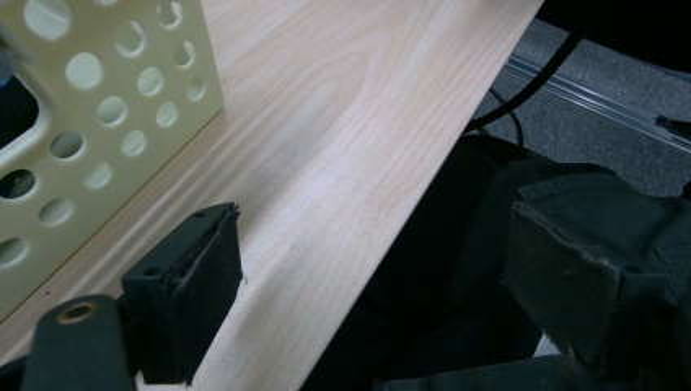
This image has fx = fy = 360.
Point to the basket wall.

(x=98, y=123)

